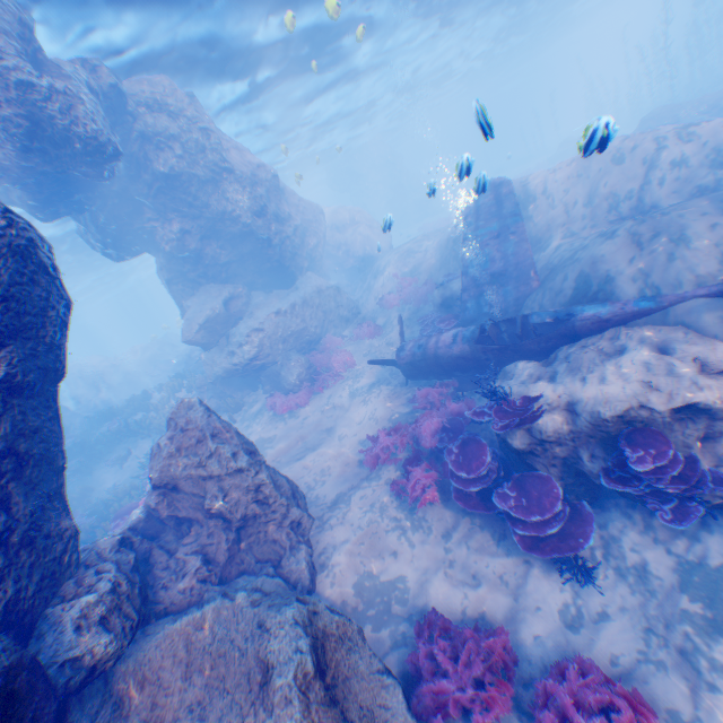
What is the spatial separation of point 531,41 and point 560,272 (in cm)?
5418

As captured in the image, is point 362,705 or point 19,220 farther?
point 19,220

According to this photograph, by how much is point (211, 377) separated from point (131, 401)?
7712mm

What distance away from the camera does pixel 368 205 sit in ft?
167

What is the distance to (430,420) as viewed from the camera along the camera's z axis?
9609 millimetres

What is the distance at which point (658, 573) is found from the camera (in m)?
5.72

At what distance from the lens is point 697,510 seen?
5375mm

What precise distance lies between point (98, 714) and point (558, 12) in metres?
58.3

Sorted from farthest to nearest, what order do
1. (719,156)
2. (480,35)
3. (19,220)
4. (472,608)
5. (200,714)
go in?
(480,35), (719,156), (472,608), (19,220), (200,714)

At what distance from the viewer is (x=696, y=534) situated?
575 centimetres

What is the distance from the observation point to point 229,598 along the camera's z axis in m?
5.68

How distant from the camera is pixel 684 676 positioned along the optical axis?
4.73 metres

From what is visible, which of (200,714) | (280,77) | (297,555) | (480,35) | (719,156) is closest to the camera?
(200,714)

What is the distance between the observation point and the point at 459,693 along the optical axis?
191 inches

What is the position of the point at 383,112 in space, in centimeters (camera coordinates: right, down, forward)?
(241, -2726, 3956)

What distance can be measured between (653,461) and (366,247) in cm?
2356

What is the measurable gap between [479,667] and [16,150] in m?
14.0

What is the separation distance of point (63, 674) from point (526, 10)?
153 feet

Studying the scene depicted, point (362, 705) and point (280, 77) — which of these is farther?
point (280, 77)

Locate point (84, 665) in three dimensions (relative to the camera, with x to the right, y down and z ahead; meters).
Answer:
(-3.23, 3.55, 4.21)

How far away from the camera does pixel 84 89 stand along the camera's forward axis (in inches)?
388

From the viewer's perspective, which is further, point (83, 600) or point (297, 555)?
point (297, 555)

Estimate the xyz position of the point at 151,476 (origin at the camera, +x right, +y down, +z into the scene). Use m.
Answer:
(-4.25, 2.33, 7.34)
